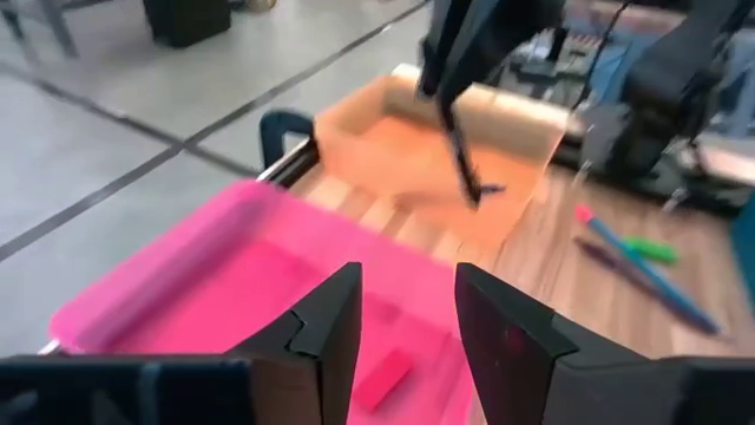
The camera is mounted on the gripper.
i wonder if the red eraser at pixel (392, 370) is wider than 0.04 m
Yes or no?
no
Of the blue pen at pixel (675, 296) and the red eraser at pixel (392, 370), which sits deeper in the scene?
blue pen
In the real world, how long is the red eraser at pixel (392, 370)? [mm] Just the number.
50
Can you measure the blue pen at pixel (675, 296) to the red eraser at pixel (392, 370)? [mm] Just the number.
285
